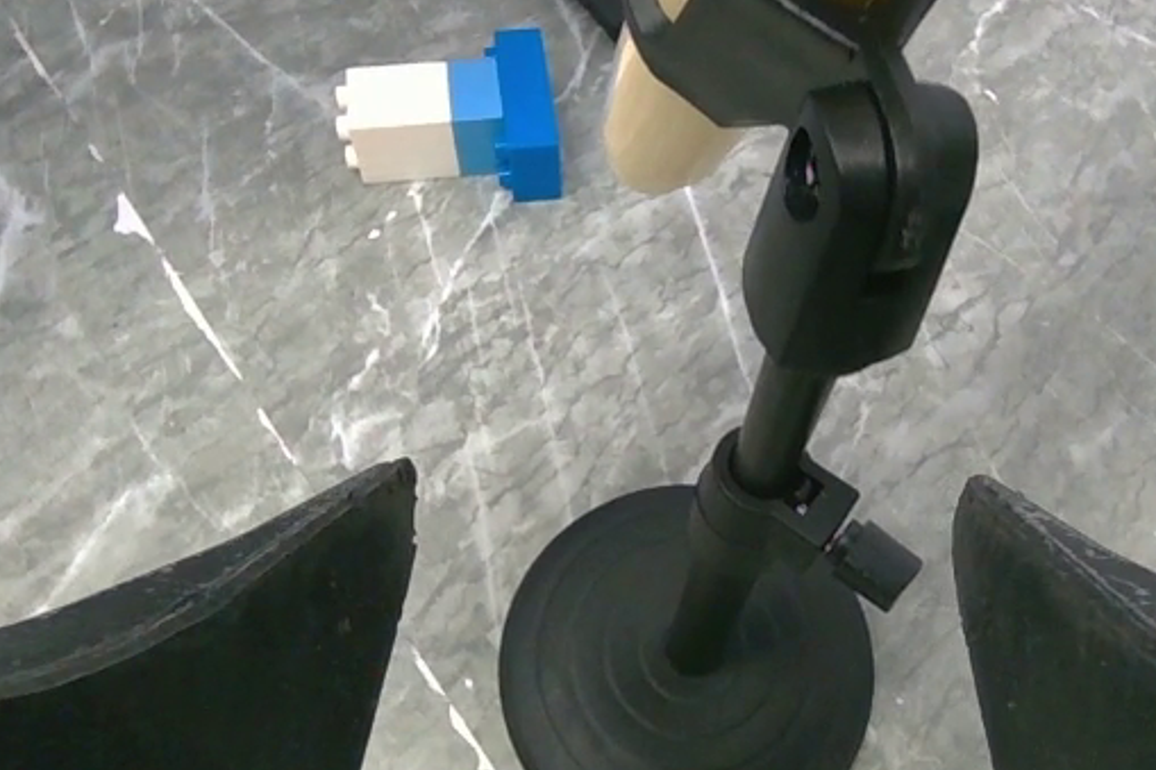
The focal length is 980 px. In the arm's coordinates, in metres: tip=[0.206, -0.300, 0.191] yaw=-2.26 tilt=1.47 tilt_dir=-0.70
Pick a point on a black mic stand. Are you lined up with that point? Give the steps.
Black mic stand: pixel (682, 646)
Where the gripper would land if lowered straight down: (627, 734)
Offset right in the picture: about 0.013 m
Offset up in the picture: about 0.021 m
Picture right, in the arm's axes = (cos(yaw), sin(yaw)) = (cos(-2.26), sin(-2.26)) = (-0.636, -0.772)
Picture up, in the arm's axes = (-sin(yaw), cos(yaw)) = (0.772, -0.636)
Move = offset right * picture right + offset up * picture up = 0.013 * (-0.636, -0.772) + 0.021 * (0.772, -0.636) = (0.008, -0.023) m
New position = tip + move = (0.206, -0.300) + (0.008, -0.023) = (0.214, -0.323) m
Length of the move = sqrt(0.008^2 + (-0.023)^2) = 0.024 m
Lined up (within 0.02 m)? 0.024 >= 0.02, so no
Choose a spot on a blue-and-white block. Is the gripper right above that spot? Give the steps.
Blue-and-white block: pixel (441, 119)
Where the gripper would land if lowered straight down: (627, 734)
Offset right in the picture: about -0.085 m
Offset up in the picture: about 0.215 m
Picture right, in the arm's axes = (cos(yaw), sin(yaw)) = (cos(-2.26), sin(-2.26)) = (-0.636, -0.772)
Picture up, in the arm's axes = (-sin(yaw), cos(yaw)) = (0.772, -0.636)
Move = offset right * picture right + offset up * picture up = -0.085 * (-0.636, -0.772) + 0.215 * (0.772, -0.636) = (0.220, -0.071) m
New position = tip + move = (0.206, -0.300) + (0.220, -0.071) = (0.426, -0.371) m
Length of the move = sqrt(0.220^2 + (-0.071)^2) = 0.231 m
Lined up (within 0.02 m)? 0.231 >= 0.02, so no
